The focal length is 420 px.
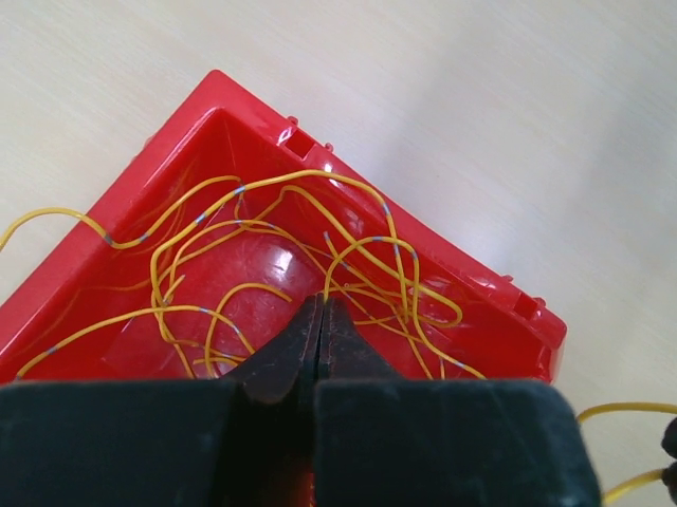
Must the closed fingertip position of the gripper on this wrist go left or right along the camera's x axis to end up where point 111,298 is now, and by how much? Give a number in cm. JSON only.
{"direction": "left", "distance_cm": 7.0}

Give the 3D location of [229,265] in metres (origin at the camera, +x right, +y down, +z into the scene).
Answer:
(-0.051, 0.003, 0.187)

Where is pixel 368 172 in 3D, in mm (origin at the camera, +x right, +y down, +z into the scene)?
(14, -44, 210)

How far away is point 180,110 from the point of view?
0.391 ft

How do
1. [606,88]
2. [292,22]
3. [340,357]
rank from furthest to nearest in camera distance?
[606,88] > [292,22] > [340,357]

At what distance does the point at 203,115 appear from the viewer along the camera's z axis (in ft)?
0.39

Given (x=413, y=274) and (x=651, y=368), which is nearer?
(x=413, y=274)

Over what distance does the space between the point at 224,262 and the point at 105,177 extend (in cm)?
6.7

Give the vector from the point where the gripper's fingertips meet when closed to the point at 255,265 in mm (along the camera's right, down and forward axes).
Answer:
(-33, -13, 40)

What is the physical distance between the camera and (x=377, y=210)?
0.426ft

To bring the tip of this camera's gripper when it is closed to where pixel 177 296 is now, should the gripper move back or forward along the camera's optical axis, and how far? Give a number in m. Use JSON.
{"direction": "forward", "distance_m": 0.032}

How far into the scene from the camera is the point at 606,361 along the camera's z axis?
0.22 m

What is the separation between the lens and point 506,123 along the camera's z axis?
0.746 feet

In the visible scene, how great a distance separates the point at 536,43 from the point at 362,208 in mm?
186

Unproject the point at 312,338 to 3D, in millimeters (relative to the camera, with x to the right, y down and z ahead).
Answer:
(-7, 19, 101)

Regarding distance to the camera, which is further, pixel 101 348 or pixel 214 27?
pixel 214 27

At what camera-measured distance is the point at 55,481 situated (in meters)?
0.04

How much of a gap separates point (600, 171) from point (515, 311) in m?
0.15

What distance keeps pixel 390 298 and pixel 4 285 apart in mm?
164

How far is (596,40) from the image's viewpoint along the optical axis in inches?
9.62

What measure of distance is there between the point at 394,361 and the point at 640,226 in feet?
0.73

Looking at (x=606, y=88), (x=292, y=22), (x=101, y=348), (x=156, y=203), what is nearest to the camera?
(x=156, y=203)

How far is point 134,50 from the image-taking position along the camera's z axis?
19.6 centimetres

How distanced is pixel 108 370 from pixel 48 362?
5.0 cm

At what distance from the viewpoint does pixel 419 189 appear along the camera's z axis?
21.4 cm

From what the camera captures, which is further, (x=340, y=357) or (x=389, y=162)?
(x=389, y=162)

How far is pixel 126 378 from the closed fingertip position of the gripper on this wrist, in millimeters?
93
